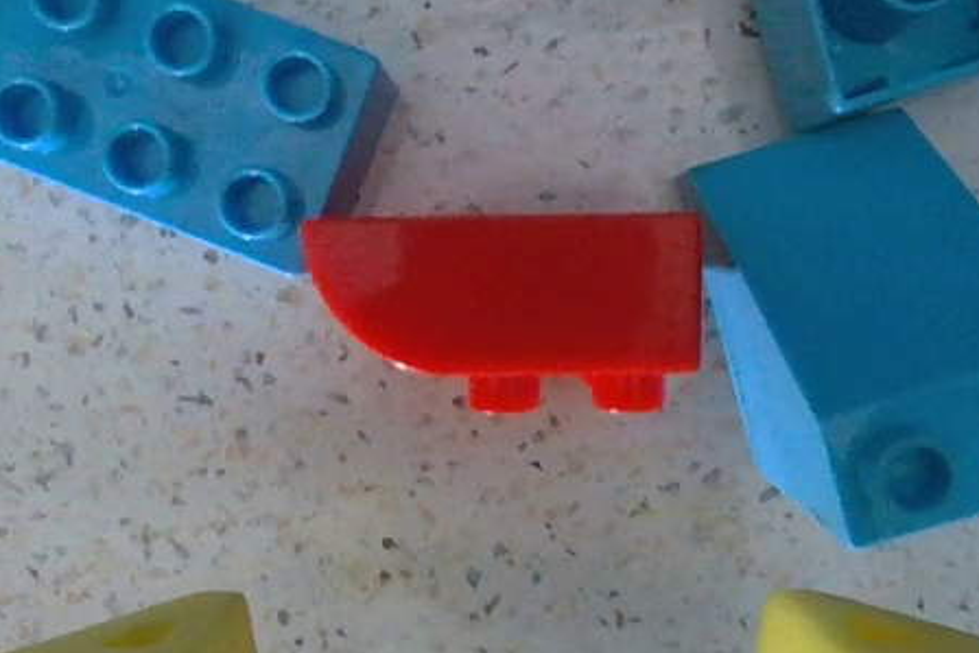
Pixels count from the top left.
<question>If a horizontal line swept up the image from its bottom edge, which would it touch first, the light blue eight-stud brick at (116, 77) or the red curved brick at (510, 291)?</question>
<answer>The red curved brick.</answer>
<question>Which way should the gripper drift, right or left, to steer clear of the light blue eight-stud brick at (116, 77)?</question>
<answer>Right.</answer>
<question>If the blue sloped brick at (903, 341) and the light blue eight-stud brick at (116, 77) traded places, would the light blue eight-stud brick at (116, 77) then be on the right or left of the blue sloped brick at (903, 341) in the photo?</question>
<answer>Right.</answer>
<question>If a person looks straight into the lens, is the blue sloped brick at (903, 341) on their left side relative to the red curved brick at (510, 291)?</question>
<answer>Yes.</answer>
